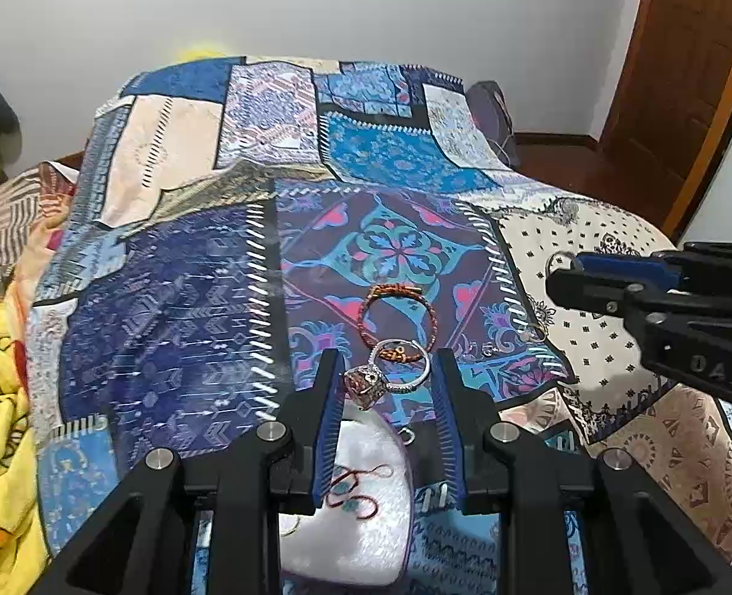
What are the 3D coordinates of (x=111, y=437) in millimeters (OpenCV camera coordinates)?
(-171, 97, 198)

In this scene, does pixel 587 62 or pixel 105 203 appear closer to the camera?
pixel 105 203

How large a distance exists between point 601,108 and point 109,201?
2.373 m

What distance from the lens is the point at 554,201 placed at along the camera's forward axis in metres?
0.397

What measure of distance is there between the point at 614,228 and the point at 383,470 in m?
0.344

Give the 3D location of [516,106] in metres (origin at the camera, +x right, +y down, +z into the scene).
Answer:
(0.755, -0.961, 1.621)

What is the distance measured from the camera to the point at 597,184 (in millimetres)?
1642

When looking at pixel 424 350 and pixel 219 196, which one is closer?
pixel 424 350

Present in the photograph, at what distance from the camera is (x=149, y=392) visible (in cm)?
21.2

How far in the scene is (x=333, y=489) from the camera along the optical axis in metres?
0.160

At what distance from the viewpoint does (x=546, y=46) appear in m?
1.372

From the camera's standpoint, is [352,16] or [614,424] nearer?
[614,424]

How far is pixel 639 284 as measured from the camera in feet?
0.397

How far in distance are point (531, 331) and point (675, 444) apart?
15.6 cm

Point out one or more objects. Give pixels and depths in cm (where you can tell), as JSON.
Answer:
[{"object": "white jewelry pouch", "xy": [364, 515], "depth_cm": 14.9}, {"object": "braided red-orange bracelet", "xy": [396, 316]}, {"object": "big stone", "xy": [383, 380]}, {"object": "patchwork bed", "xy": [174, 301], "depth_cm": 25.0}]

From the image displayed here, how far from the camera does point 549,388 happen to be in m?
0.238

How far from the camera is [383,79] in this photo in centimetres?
67.7

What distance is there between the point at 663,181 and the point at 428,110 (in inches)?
60.32
